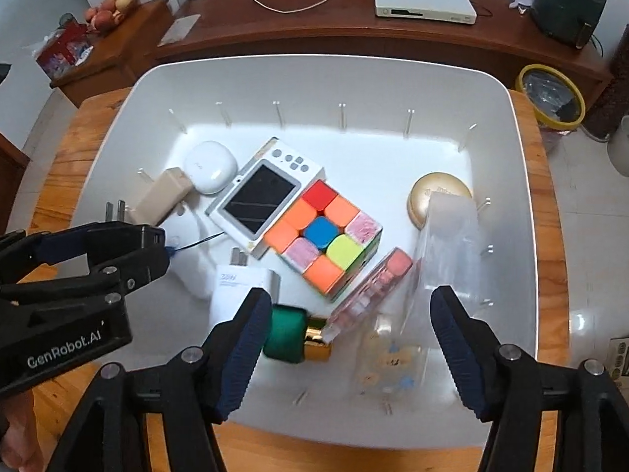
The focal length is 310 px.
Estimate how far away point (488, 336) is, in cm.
8.0
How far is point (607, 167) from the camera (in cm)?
99.2
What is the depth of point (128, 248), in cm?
13.5
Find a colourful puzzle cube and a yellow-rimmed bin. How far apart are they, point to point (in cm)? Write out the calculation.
Colourful puzzle cube: pixel (323, 235), depth ~ 18.1 cm
Yellow-rimmed bin: pixel (558, 100), depth ~ 78.5 cm
Difference across the image ~ 78.8 cm
Depth difference = 78.5 - 18.1 = 60.4 cm
Total distance = sqrt(difference across the image**2 + depth difference**2) = sqrt(78.8**2 + 60.4**2) = 99.3 cm
